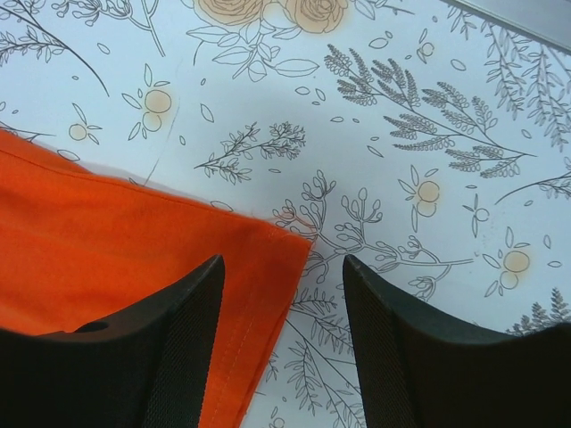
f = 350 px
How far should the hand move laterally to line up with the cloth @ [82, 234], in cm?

10.0 centimeters left

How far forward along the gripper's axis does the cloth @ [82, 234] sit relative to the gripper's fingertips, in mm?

24 millimeters

